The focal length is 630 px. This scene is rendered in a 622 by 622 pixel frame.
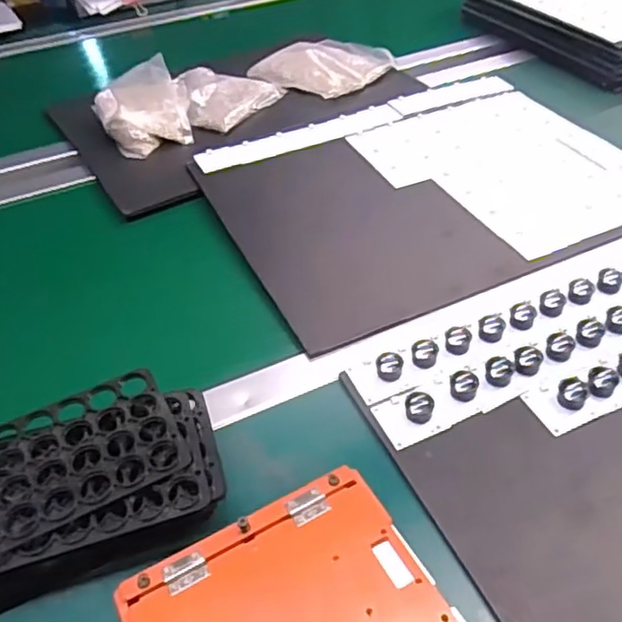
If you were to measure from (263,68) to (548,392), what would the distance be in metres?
0.68

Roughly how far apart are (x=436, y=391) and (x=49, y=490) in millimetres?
293

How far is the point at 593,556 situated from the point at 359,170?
498 millimetres

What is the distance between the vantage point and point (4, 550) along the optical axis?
38.9 cm

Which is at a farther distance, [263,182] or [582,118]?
[582,118]

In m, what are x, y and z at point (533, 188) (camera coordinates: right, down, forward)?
(0.251, -0.138, 0.706)

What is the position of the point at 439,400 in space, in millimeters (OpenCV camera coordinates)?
(102, 71, 497)

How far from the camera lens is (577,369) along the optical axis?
0.52m

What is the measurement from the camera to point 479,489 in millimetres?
445

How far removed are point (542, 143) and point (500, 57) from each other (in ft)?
0.99

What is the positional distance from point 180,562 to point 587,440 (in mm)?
306

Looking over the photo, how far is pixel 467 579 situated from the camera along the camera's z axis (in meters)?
0.40

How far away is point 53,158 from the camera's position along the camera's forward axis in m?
0.84

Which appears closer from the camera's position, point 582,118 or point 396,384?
point 396,384

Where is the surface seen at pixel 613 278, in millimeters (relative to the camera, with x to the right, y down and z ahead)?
(279, -30, 578)

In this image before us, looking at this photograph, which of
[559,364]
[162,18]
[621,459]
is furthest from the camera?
[162,18]

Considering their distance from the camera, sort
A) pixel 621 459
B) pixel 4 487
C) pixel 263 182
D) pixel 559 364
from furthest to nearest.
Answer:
pixel 263 182 > pixel 559 364 > pixel 621 459 > pixel 4 487

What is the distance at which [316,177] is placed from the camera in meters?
0.77

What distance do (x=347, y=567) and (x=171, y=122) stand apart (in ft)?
2.07

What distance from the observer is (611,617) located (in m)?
0.38

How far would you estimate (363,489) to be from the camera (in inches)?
16.21

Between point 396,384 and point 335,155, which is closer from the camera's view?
point 396,384

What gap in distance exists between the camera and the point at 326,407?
1.672 feet
